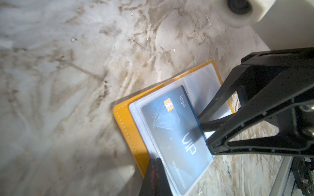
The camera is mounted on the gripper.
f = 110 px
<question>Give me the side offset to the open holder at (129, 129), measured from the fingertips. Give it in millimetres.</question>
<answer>I need to move sideways to line up with the open holder at (129, 129), and the move is 20 millimeters left.</answer>
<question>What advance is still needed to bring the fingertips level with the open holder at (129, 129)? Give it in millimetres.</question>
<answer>Along the tool axis, the open holder at (129, 129) sits beyond the tool tip by 11 millimeters.</answer>
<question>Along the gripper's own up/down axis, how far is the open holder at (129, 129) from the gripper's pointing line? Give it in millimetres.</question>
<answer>Measured in the wrist cam image, the open holder at (129, 129)'s vertical distance from the end effector's aim line is 29 millimeters up.</answer>
